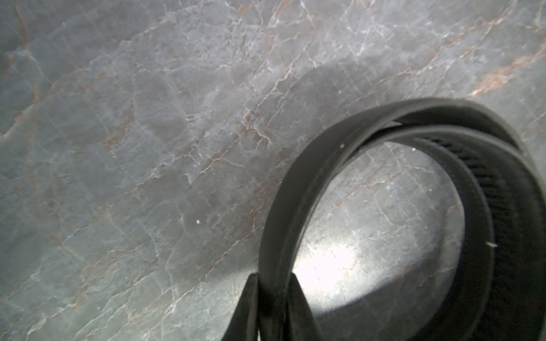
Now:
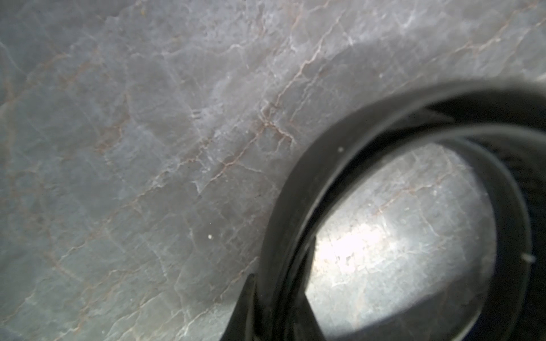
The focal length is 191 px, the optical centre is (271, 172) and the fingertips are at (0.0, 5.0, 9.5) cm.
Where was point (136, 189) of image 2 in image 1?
[137, 179]
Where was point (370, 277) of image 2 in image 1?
[336, 260]
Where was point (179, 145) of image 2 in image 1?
[174, 143]
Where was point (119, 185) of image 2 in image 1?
[122, 175]
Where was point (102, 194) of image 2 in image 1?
[107, 183]
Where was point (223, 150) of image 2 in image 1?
[211, 148]
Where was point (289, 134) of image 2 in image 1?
[266, 137]
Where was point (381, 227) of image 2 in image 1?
[344, 216]
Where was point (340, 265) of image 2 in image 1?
[309, 248]
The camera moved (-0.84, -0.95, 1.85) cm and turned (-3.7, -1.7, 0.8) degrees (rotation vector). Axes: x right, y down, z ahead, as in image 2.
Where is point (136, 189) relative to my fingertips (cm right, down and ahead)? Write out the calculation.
Match in image 1: (137, 179)
Lens distortion: small
Without the rotation = (137, 179) rotated by (3.7, 1.7, -0.8) degrees = (145, 168)
Shift in y = 168 - 189 = -21 px
Pixels from centre = 168 - 172 = -4 px
Depth = (focal length × move down - pixels from centre × move ahead) / shift = (191 × (-0.95) - (-4) × 1.85) / (-21) = (-181.45 - (-7.4)) / (-21) = -174.05 / (-21) = 8.3 cm
Right of the camera = (x - centre x) × depth / focal length = (136 - 271) × 8.3 / 191 = -5.9 cm
Down from the camera = (y - centre y) × depth / focal length = (189 - 172) × 8.3 / 191 = 0.7 cm
From the fingertips = (right, down, depth) - fingertips = (-5.9, 0.7, 8.3) - (0.0, 5.0, 9.5) = (-5.9, -4.3, -1.2) cm
Between the fingers? no
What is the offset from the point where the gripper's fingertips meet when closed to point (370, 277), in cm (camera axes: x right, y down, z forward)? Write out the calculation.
Match in image 1: (336, 260)
Lens distortion: small
Without the rotation = (336, 260) rotated by (3.7, 1.7, -0.8) degrees = (342, 245)
Shift in y = 245 - 277 = -32 px
Pixels from centre = 245 - 172 = 73 px
Depth = (focal length × move down - pixels from centre × move ahead) / shift = (191 × (-0.95) - 73 × 1.85) / (-32) = (-181.45 - 135.05) / (-32) = -316.5 / (-32) = 9.9 cm
Right of the camera ≈ 5.1 cm
Down from the camera ≈ 5.1 cm
From the fingertips = (right, down, depth) - fingertips = (5.1, 5.1, 9.9) - (0.0, 5.0, 9.5) = (5.1, 0.1, 0.4) cm
Between the fingers? no
